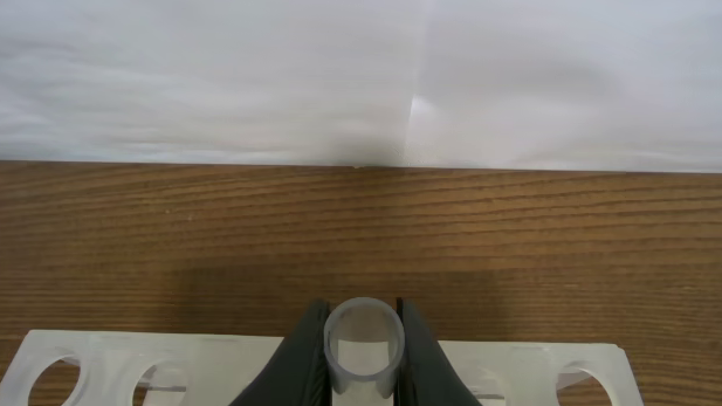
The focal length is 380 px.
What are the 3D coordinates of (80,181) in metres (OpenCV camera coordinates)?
(-0.197, -0.015, 0.267)

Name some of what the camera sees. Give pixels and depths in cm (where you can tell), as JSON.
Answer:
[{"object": "rack", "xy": [119, 367], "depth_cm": 11.1}, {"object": "test tube", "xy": [365, 369]}]

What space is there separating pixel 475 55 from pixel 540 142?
8.4 centimetres

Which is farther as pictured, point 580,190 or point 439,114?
point 580,190

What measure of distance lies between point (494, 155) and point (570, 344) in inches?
6.59

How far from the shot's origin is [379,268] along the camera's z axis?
0.743ft

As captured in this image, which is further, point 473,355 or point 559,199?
point 559,199

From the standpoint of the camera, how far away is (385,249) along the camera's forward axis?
0.234 meters

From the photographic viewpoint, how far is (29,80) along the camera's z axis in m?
0.223

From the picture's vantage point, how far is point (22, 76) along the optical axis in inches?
8.69

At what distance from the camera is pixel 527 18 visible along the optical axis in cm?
18.1

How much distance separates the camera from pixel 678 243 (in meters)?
0.234

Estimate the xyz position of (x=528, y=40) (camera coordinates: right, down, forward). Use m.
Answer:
(0.084, -0.082, 0.191)

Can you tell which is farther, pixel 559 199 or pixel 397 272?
pixel 559 199

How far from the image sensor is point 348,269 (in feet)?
0.742

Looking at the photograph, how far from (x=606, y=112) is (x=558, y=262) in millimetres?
95

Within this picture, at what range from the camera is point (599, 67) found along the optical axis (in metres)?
0.202

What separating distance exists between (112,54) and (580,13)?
0.239 metres
